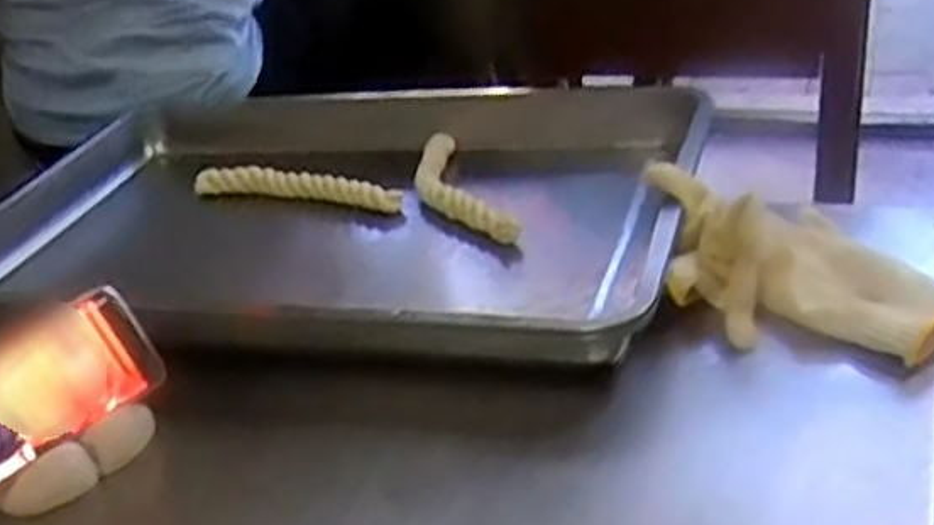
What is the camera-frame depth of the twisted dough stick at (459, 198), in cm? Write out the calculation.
Edges: (430, 137), (514, 246)
Actual size parallel to the image plane ~ 11.7 cm
Size in the image = sqrt((514 - 430)**2 + (246 - 137)**2) = 138 px
Focal length ~ 1100 px
Distance = focal length * actual size / size in the image = 1100 * 11.7 / 138 = 93.3 cm
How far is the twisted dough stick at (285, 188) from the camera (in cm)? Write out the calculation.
Edges: (196, 178), (402, 198)
Actual size parallel to the image plane ~ 18.4 cm
Size in the image = sqrt((402 - 196)**2 + (198 - 178)**2) = 207 px
Distance = focal length * actual size / size in the image = 1100 * 18.4 / 207 = 97.8 cm
